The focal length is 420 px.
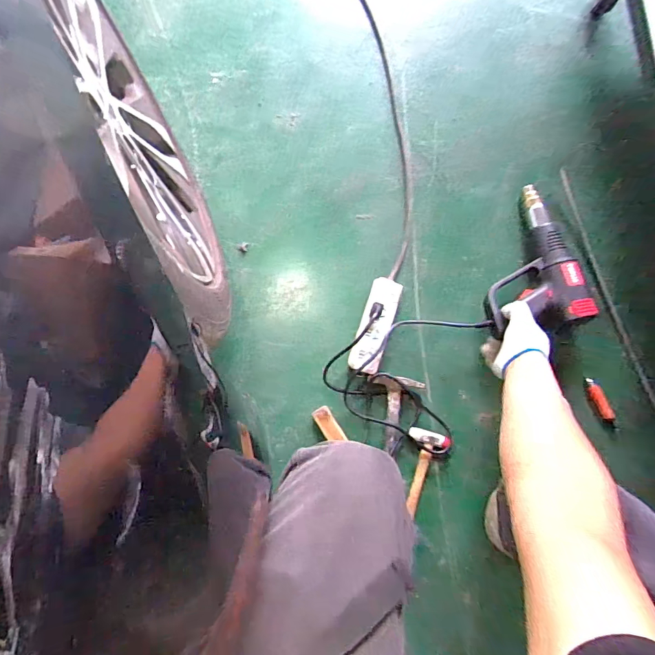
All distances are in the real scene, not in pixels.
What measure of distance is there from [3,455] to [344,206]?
72.6 cm

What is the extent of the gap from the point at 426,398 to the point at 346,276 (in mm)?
267

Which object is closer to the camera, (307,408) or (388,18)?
(307,408)

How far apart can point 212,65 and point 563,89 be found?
701 mm

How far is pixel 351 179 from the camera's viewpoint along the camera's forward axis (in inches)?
32.17

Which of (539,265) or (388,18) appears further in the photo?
(388,18)

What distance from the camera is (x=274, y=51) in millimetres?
844

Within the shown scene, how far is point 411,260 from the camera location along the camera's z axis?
2.602 feet

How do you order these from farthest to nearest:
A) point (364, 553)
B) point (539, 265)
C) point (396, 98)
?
point (396, 98) → point (539, 265) → point (364, 553)

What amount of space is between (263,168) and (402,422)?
54.9 centimetres

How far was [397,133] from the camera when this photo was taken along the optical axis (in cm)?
82.4

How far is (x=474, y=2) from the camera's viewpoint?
874mm

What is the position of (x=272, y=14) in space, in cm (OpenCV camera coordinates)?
(-11.4, -64.4, 86.2)

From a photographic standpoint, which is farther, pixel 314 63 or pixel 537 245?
pixel 314 63

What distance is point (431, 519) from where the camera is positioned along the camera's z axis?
74.2 cm

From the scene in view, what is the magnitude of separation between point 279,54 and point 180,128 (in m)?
0.25

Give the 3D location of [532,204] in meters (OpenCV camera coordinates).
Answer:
(0.376, -0.225, 0.766)

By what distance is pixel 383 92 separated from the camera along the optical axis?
2.719ft

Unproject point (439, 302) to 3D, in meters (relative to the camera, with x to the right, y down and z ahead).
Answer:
(0.210, -0.047, 0.786)

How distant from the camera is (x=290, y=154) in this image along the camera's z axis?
81.6 cm

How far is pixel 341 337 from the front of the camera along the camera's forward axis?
76.5 centimetres

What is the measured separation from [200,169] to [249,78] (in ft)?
0.70

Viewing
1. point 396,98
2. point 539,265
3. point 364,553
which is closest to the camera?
point 364,553
